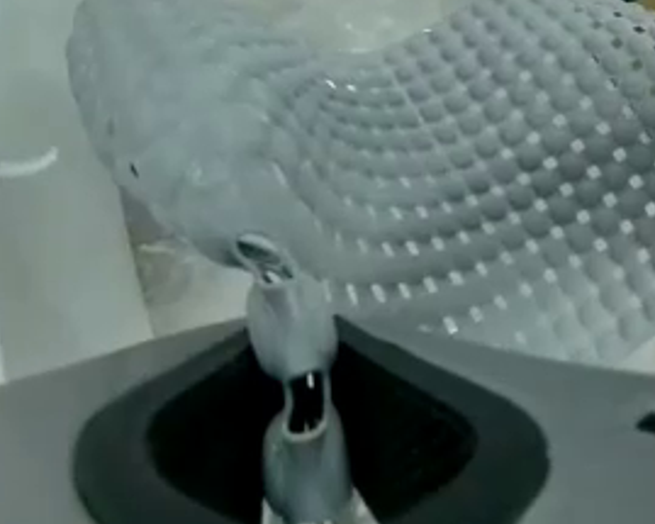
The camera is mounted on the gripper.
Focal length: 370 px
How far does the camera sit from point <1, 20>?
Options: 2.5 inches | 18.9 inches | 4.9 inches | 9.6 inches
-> 9.6 inches
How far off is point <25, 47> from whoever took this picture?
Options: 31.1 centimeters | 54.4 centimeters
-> 31.1 centimeters
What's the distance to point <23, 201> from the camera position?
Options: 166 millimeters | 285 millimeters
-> 285 millimeters
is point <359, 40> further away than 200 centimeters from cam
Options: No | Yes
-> No
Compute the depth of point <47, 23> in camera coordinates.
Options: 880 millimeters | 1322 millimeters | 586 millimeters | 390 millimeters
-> 390 millimeters
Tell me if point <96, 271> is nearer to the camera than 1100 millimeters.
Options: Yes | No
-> Yes
